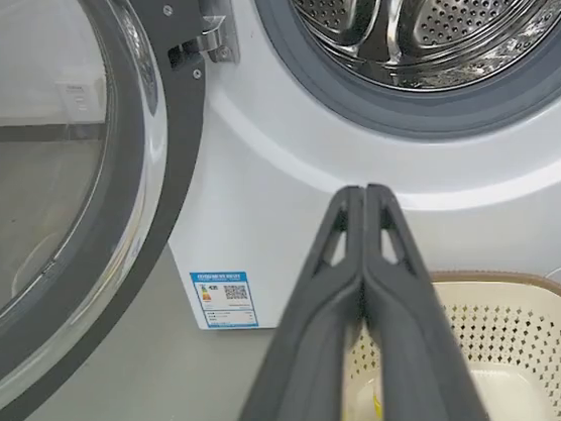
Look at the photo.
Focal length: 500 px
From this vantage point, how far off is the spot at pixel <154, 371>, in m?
Its depth is about 0.70 metres.

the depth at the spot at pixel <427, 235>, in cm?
Roughly 54 centimetres.

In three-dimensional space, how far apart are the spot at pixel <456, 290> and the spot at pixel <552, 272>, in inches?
Somewhere around 5 inches.

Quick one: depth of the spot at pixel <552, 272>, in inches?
Maybe 22 inches.

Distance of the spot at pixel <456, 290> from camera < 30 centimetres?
No

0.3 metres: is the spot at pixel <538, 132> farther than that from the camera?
Yes

